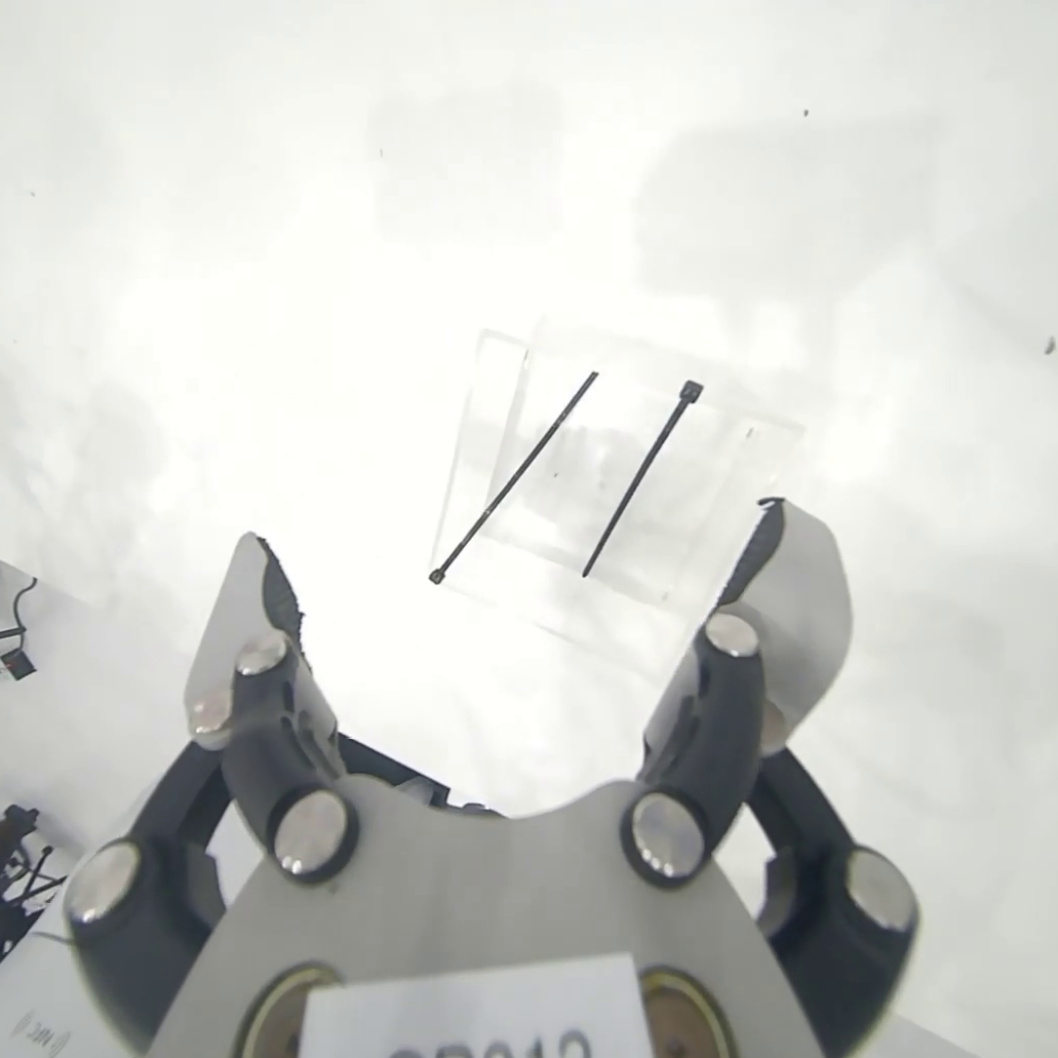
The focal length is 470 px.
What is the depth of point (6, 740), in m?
2.641
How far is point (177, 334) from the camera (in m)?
0.226
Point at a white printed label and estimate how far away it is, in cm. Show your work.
Pixel: (567, 1021)
Opposite edges: (305, 1019), (643, 1019)
Span in pixels = 643 - 305 = 338 px
Real span ≈ 3.3 cm
Depth = focal length · real span / span in pixels = 470 · 3.3 / 338 = 4.6 cm
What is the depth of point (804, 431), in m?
0.155
